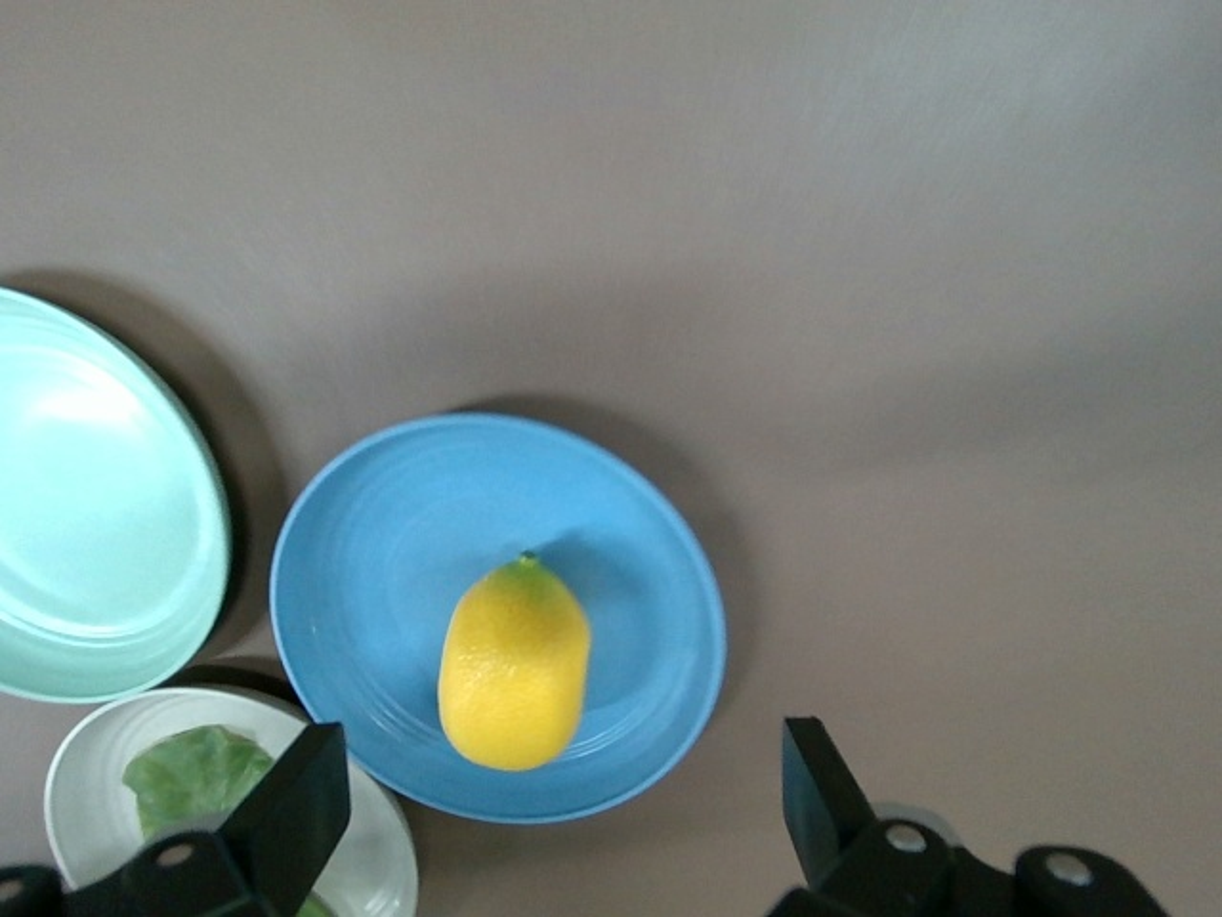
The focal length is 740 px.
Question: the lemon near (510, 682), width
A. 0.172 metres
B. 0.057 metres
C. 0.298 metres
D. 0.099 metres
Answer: B.

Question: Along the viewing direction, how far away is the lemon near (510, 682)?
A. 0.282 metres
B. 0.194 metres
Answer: A.

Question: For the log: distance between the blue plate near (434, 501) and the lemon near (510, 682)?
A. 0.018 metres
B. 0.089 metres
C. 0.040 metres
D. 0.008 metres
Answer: B.

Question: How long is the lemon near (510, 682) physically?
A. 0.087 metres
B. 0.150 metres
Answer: A.

